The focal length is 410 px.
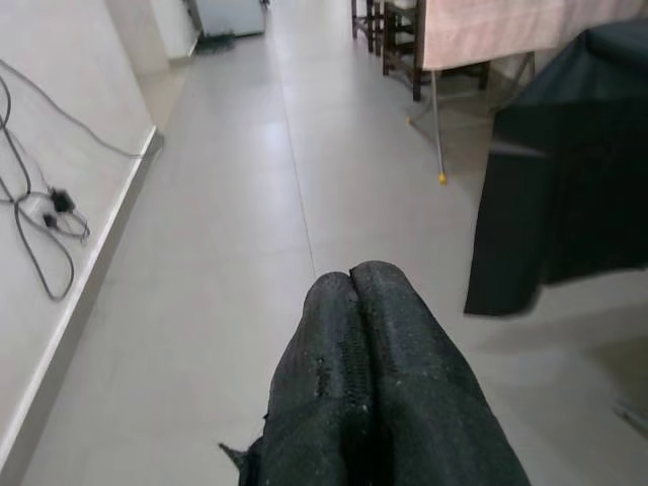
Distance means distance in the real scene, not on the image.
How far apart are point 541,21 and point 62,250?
4.181 ft

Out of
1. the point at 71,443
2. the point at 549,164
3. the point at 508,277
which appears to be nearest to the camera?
the point at 549,164

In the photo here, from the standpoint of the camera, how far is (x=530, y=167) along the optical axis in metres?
0.51

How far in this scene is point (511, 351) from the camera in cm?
87.3

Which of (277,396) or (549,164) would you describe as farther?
(549,164)

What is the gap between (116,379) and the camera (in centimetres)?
93.0

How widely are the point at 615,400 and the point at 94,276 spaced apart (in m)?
1.28

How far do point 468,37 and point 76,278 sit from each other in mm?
1148

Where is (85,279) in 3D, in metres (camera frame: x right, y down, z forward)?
(-0.664, 0.089, 1.091)

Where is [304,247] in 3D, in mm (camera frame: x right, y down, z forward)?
(-77, 3, 1199)

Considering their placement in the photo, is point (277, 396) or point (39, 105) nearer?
point (277, 396)

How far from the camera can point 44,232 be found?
95.7cm

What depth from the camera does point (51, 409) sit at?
0.89 m

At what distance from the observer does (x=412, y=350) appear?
0.06 m

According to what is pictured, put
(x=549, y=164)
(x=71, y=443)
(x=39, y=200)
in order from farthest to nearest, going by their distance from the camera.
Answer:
(x=39, y=200)
(x=71, y=443)
(x=549, y=164)

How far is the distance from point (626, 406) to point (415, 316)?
0.95 meters

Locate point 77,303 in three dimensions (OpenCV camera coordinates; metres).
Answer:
(-0.653, 0.145, 1.038)

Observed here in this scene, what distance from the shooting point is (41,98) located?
1.01 m

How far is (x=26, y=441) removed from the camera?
32.40 inches

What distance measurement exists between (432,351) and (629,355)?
100.7 cm

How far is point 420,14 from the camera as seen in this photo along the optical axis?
920 millimetres

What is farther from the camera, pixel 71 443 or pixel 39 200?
pixel 39 200

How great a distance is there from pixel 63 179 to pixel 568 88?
3.756ft
